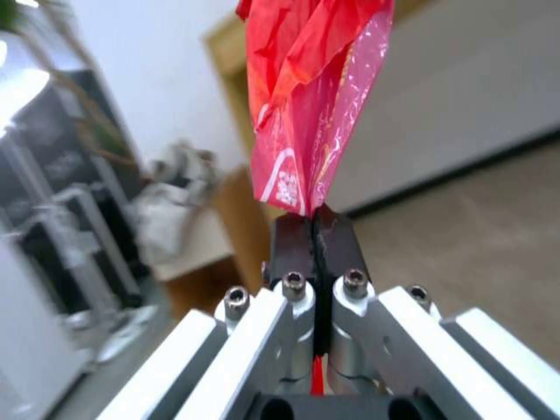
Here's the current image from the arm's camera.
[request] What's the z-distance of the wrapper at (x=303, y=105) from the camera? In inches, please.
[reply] Approximately 4.5 inches
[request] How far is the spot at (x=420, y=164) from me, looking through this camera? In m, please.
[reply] Approximately 1.226 metres
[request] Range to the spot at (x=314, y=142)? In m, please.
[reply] Approximately 0.116 metres
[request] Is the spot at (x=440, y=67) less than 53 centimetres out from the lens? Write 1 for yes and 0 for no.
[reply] 0
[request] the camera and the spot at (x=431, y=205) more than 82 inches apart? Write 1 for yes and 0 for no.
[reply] 0
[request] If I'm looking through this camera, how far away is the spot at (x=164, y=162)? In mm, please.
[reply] Approximately 1010 millimetres
